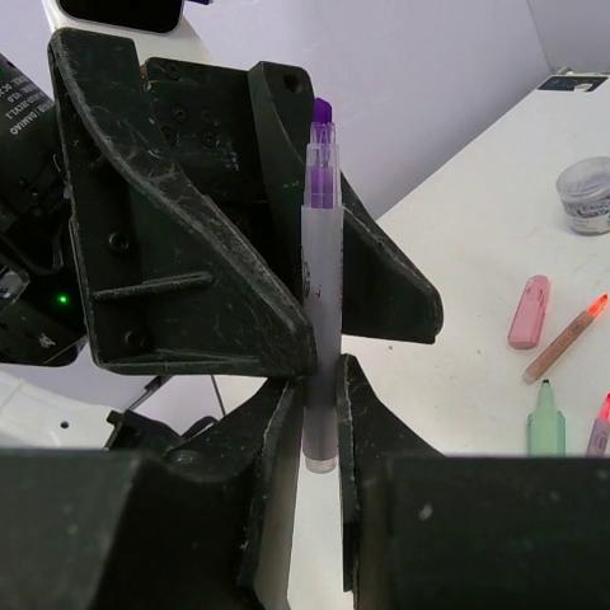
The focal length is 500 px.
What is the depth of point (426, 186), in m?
0.751
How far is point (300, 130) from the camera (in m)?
0.179
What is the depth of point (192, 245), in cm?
12.8
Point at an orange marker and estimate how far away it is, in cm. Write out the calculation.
Pixel: (581, 323)
Edges: (524, 381), (608, 297)
Size in pixels = sqrt((608 - 524)^2 + (381 - 297)^2) = 119 px
True size: about 10.7 cm
Distance from the camera = focal length * true size / size in pixels = 500 * 10.7 / 119 = 45.0 cm
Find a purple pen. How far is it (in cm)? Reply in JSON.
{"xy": [322, 210], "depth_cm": 12.4}
